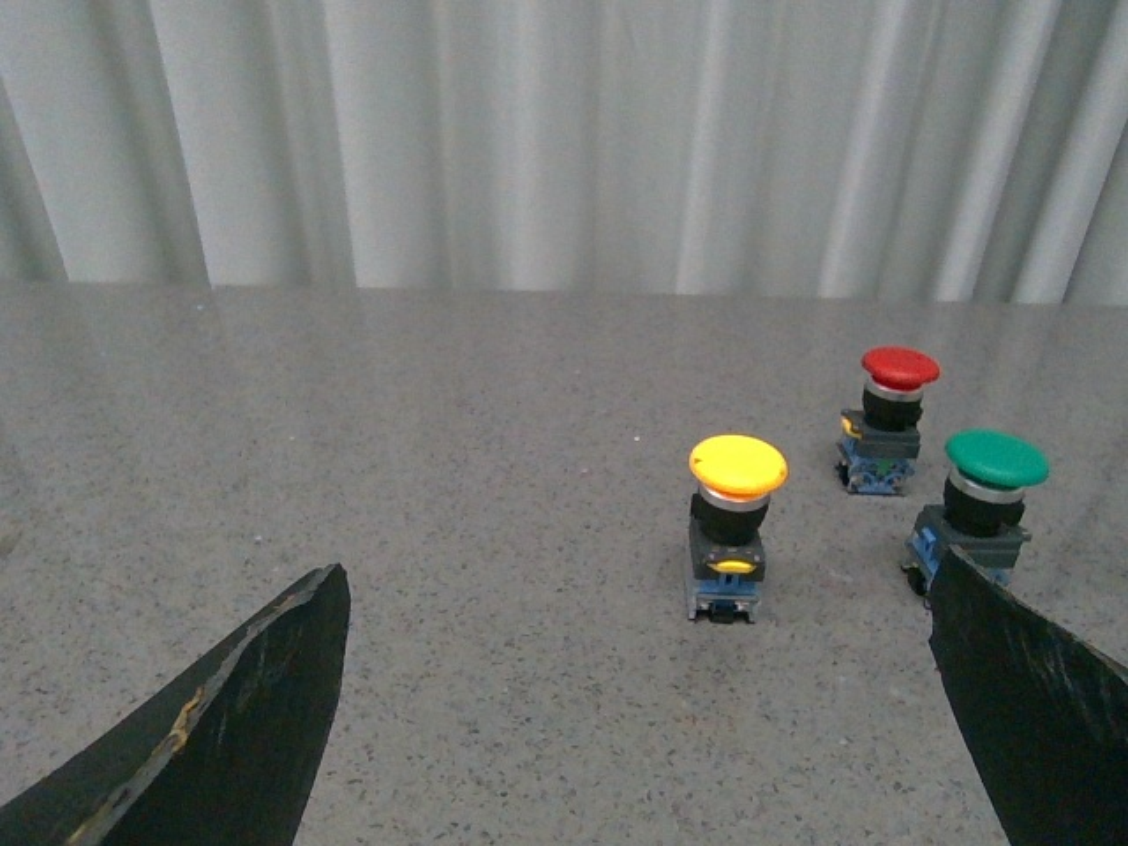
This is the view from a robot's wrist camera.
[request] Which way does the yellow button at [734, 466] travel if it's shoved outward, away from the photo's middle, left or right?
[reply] right
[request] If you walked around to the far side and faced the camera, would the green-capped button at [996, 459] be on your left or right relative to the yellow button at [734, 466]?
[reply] left
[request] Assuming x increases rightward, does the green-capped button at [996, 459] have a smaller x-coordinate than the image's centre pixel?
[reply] no
